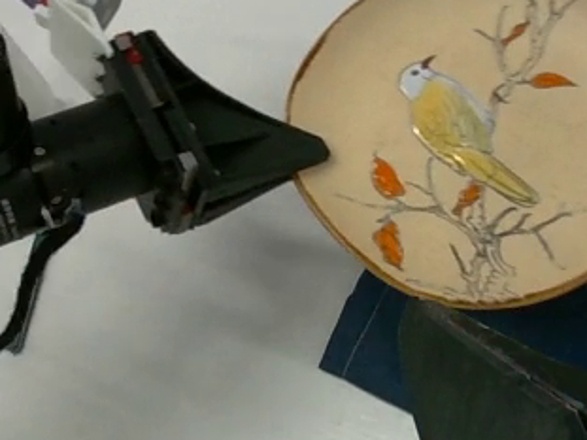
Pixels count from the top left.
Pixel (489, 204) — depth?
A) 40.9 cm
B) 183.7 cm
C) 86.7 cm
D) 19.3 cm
A
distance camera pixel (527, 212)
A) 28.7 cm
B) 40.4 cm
B
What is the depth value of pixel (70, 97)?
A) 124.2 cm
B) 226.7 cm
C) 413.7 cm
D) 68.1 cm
D
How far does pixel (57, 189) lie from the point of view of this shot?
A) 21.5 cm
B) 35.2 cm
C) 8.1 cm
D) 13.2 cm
B
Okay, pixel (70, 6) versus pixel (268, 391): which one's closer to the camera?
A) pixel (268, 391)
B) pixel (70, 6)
B
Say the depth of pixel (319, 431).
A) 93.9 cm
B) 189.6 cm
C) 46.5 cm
C
